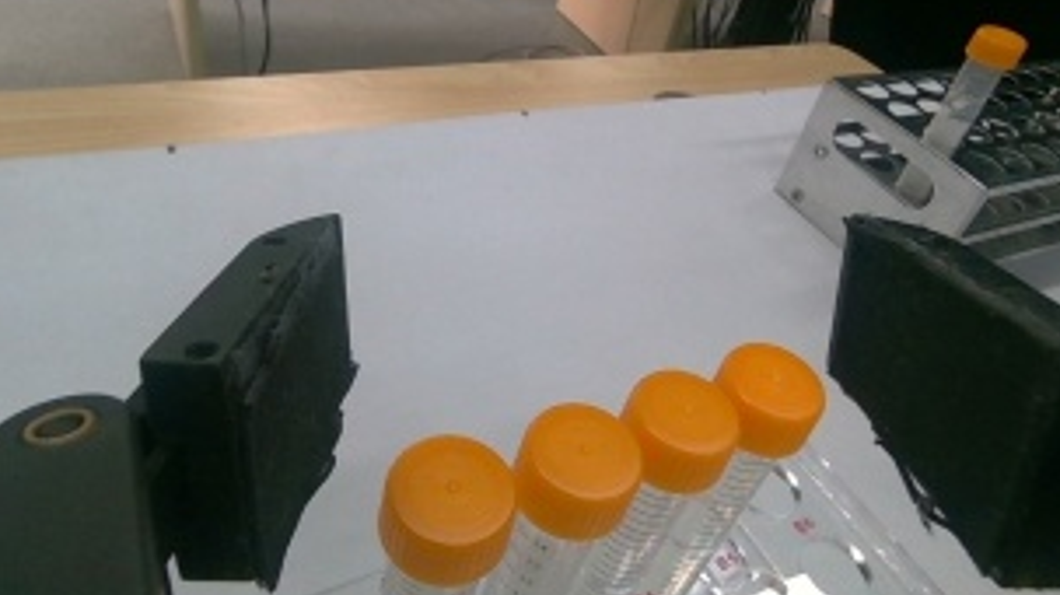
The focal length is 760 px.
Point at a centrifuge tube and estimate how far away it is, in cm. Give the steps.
Location: (449, 481)
Opposite edges: (388, 553), (500, 557)
Size in the image = √((500 - 388)² + (557 - 553)²) = 112 px
Physical size ≈ 1.7 cm
Distance from the camera = focal length · physical size / size in the image = 760 · 1.7 / 112 = 11.5 cm
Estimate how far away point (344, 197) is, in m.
0.368
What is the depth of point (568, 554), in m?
0.131
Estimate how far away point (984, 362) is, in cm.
7.9
